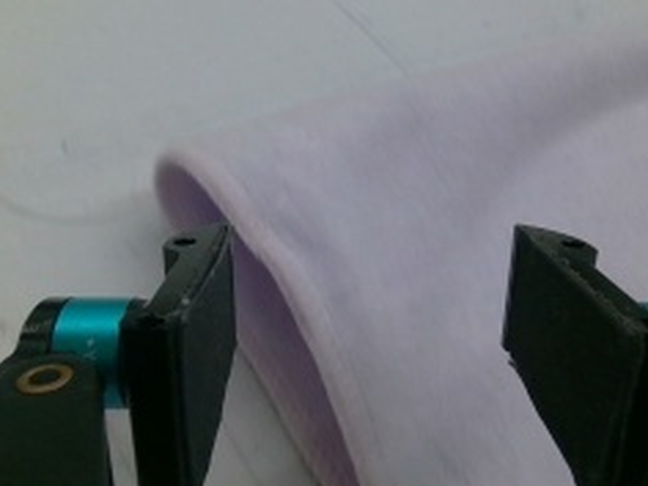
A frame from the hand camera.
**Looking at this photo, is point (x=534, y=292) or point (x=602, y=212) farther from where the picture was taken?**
point (x=602, y=212)

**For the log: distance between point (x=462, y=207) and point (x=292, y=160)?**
5.5 centimetres

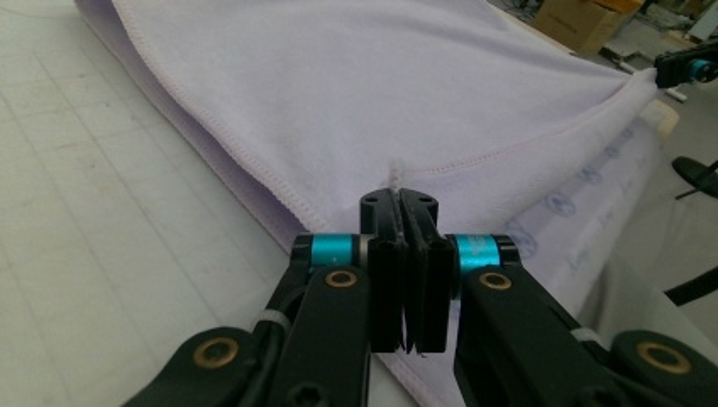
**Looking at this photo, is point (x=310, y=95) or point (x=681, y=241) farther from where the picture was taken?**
point (x=681, y=241)

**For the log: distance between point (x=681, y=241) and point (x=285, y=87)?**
184.7 centimetres

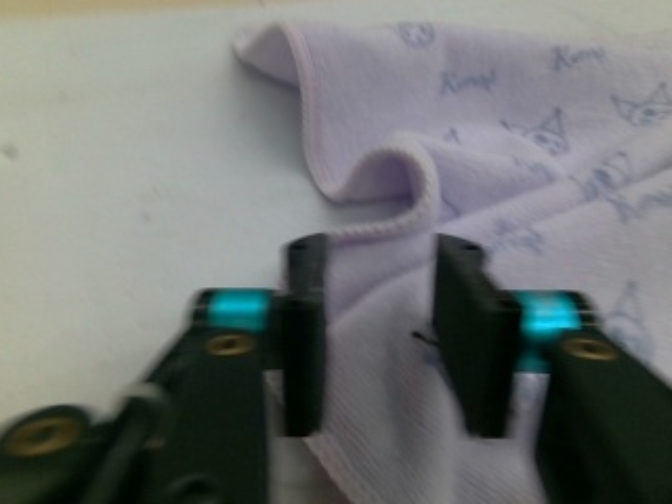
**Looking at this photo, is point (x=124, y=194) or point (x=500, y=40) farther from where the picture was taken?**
point (x=500, y=40)

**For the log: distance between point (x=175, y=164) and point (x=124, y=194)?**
2.1 centimetres

